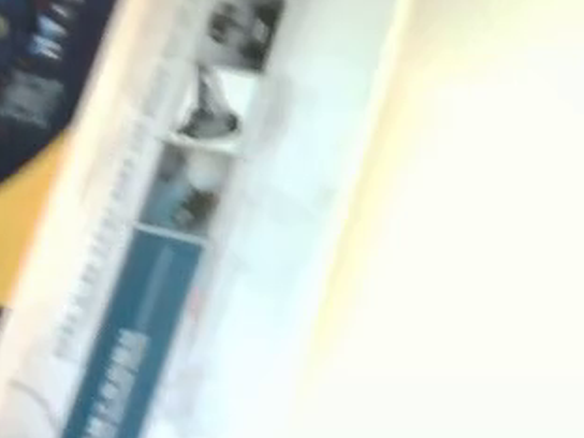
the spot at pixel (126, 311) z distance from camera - 30.5 cm.
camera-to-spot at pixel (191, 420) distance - 29.5 cm.
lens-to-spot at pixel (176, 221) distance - 31.2 cm.
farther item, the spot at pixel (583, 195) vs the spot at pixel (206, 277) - The spot at pixel (583, 195).
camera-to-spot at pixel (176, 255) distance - 30.9 cm.
